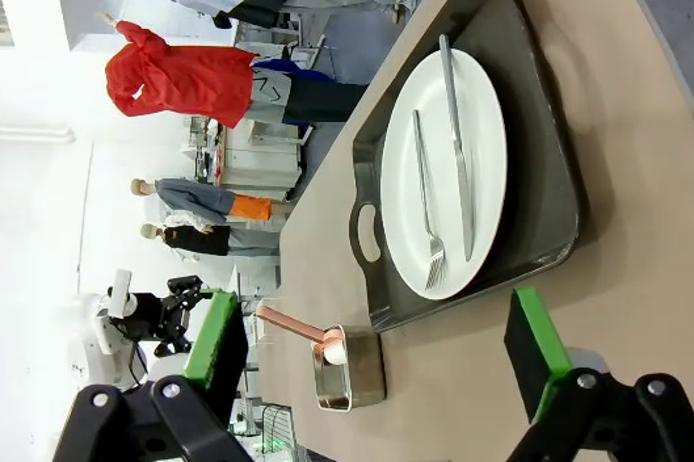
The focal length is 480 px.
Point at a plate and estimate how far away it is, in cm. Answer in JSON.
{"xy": [488, 155], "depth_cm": 41.6}
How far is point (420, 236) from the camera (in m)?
0.527
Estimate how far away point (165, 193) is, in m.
3.782
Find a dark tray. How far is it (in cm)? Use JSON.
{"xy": [541, 175], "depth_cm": 37.2}
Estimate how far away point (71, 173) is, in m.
4.853
